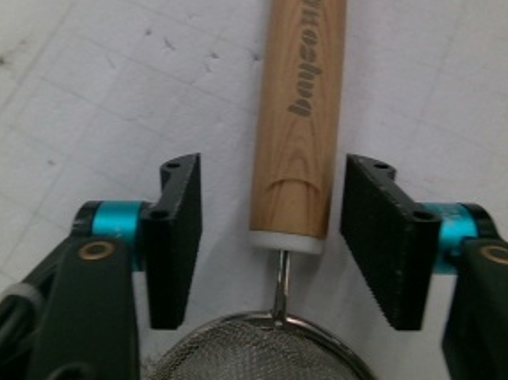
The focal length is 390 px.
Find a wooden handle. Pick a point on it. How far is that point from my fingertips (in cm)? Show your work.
Where the fingertips would meet: pixel (269, 192), depth ≈ 11.4 cm
Wooden handle: pixel (297, 126), depth ≈ 10.4 cm
Ahead = object depth - fingertip depth = 10.4 - 11.4 = -1.0 cm
Right of the fingertips ≈ 0.7 cm
Down from the fingertips ≈ -1.8 cm
Distance = sqrt(ahead^2 + right^2 + down^2) = sqrt((-1.0)^2 + 0.7^2 + (-1.8)^2) = 2.2 cm
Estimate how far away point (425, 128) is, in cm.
12.2
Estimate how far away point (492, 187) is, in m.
0.116
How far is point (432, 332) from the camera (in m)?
0.107
